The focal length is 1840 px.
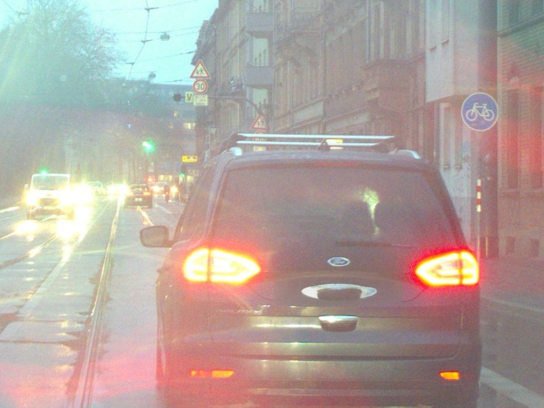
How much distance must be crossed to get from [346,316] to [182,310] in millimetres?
856

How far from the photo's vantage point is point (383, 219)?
380 inches

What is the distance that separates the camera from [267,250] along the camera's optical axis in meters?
9.68

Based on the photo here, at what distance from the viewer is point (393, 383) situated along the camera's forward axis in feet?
31.6

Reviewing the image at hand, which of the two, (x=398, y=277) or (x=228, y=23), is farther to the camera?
(x=228, y=23)

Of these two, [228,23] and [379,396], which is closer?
[379,396]

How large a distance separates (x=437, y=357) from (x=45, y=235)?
2.14 metres

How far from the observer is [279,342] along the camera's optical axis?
9571mm

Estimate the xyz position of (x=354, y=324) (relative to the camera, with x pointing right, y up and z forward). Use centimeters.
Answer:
(43, -63, 961)

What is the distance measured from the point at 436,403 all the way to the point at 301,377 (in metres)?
0.73

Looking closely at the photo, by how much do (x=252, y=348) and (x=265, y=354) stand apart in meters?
0.09

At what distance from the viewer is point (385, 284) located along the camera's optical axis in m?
9.63

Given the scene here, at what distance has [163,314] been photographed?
31.7 ft

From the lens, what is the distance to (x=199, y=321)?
31.6ft

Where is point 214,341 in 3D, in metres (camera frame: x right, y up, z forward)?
(-0.30, -0.71, 9.59)

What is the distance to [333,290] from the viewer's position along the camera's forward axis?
9.60 metres

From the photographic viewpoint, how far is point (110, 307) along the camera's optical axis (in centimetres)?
964

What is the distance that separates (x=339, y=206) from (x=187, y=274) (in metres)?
0.87

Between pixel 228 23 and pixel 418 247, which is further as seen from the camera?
pixel 228 23

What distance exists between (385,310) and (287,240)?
0.63 metres

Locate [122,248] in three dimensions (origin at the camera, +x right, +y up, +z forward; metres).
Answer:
(-0.78, -0.23, 9.63)
